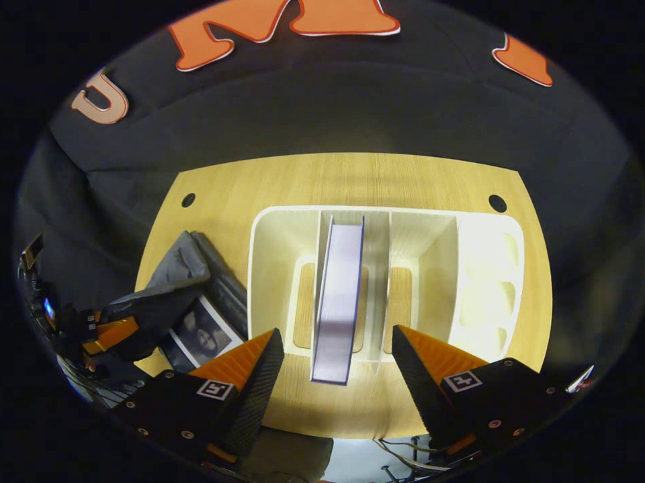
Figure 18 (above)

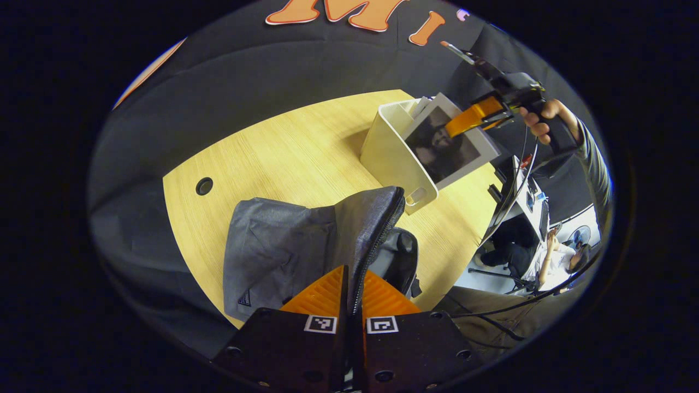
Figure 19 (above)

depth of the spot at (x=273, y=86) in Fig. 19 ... 34.6 cm
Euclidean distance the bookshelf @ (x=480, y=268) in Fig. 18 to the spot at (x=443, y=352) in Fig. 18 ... 17.8 cm
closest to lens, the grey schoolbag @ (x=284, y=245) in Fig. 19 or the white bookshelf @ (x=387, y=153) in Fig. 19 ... the grey schoolbag
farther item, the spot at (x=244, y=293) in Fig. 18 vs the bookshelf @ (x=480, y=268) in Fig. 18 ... the spot at (x=244, y=293) in Fig. 18
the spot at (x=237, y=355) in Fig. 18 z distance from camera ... 10.1 cm
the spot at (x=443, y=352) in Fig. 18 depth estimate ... 9.1 cm
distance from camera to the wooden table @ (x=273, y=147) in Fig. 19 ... 43.7 cm
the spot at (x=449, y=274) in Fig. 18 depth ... 23.4 cm
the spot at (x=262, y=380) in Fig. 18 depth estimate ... 8.7 cm
